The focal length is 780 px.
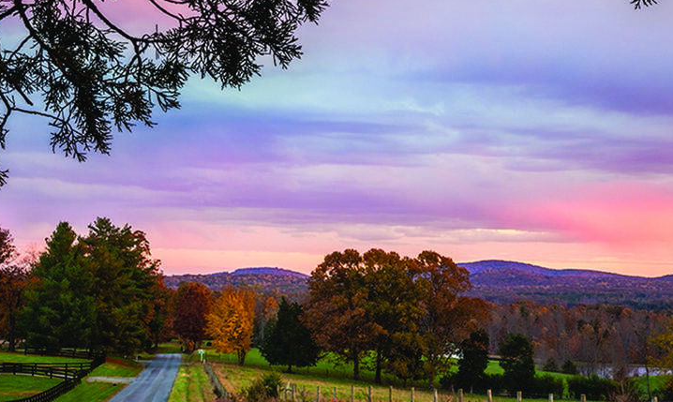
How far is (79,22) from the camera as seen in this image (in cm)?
877

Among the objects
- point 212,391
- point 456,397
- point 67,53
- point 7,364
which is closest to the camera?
point 67,53

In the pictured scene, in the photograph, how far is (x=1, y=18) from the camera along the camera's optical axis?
27.4ft

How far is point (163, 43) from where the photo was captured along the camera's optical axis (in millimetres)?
8344

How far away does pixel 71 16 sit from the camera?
877 centimetres

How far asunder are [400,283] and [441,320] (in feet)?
19.4

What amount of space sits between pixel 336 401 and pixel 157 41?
31.0 m

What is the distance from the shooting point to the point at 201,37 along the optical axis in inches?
321

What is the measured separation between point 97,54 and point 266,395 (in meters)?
34.7

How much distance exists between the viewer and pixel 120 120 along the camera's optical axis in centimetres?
864

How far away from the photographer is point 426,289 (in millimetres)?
75557

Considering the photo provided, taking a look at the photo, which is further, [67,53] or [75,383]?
[75,383]

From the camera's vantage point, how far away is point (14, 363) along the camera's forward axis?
74.2 m

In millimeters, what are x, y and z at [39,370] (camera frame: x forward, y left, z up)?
(70830, 26999, -15488)

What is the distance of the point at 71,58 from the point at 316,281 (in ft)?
228

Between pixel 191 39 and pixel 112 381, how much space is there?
62892 mm

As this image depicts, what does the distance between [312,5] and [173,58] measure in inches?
63.6

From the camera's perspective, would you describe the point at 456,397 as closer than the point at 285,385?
Yes

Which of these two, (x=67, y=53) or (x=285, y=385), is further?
(x=285, y=385)

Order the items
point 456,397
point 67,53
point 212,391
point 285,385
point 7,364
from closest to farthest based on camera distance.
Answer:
point 67,53 < point 456,397 < point 285,385 < point 212,391 < point 7,364

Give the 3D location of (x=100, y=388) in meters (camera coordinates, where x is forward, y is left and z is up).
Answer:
(59.18, 17.97, -14.33)

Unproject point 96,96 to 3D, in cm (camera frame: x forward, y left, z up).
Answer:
(869, 265, 115)

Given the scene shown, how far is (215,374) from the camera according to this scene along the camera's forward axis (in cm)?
7207
